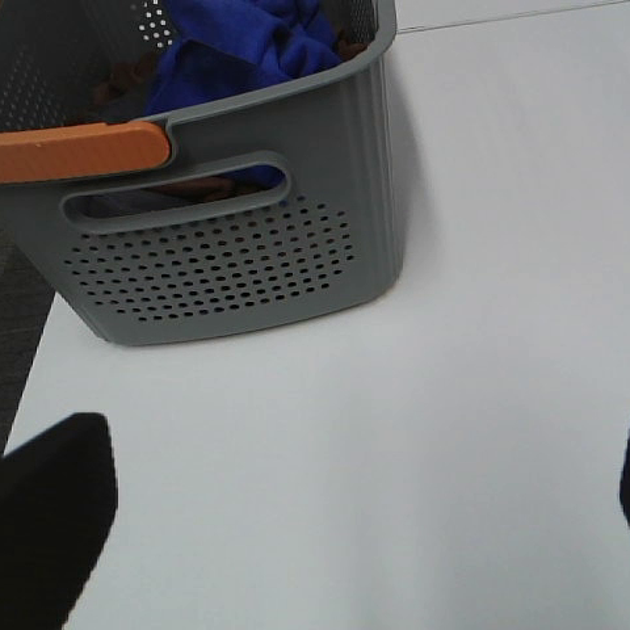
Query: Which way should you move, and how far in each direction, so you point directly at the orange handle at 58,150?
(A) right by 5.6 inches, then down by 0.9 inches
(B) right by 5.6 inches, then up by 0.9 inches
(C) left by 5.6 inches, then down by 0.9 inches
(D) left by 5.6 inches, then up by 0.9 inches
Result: D
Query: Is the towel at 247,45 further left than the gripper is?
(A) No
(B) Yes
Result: B
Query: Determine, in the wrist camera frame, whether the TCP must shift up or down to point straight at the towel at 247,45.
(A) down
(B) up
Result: B
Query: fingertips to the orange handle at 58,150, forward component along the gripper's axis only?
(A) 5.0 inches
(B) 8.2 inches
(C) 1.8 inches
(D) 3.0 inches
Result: B
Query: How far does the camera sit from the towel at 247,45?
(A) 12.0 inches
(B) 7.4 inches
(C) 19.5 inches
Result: C
